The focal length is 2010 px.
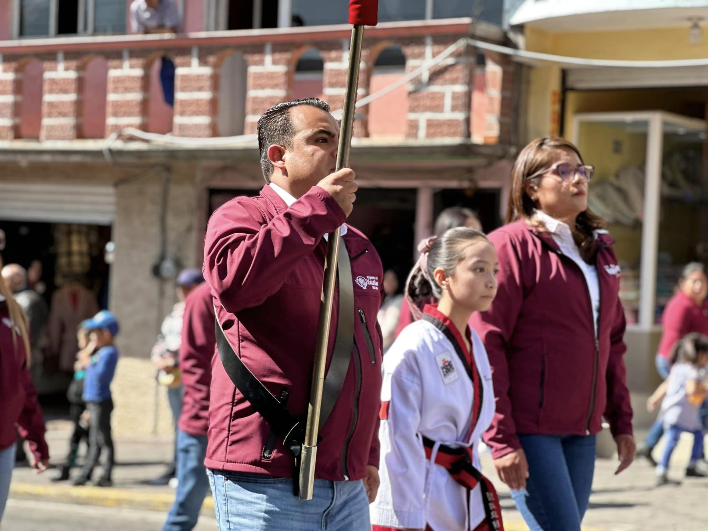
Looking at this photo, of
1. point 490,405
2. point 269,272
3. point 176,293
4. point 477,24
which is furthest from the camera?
point 176,293

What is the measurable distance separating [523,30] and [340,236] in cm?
1455

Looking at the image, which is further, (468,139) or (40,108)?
(40,108)

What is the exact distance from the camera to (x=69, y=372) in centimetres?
2817

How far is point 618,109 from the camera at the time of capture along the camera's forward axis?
71.1ft

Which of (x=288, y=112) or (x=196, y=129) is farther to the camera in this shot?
(x=196, y=129)

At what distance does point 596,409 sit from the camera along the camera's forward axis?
306 inches

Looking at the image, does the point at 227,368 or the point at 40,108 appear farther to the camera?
the point at 40,108

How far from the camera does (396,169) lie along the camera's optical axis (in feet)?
70.8

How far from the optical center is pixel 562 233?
26.0ft

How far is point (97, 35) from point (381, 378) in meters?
19.4

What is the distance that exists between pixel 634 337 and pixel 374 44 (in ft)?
13.5

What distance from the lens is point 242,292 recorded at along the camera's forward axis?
16.3ft

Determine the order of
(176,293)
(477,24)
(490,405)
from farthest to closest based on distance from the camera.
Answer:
(176,293)
(477,24)
(490,405)

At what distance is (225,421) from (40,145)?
61.3 ft

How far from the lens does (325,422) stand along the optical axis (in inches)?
210

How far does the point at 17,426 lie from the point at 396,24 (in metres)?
11.4

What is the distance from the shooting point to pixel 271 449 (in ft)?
17.2

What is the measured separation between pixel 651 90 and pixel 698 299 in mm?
3462

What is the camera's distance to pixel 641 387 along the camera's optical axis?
2076 cm

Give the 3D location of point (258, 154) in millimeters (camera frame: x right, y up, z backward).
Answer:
(-1018, 1176, -21317)

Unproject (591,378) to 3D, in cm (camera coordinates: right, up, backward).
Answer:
(91, -43, -769)

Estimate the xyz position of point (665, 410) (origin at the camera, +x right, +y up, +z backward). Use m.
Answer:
(2.69, -1.26, -17.34)
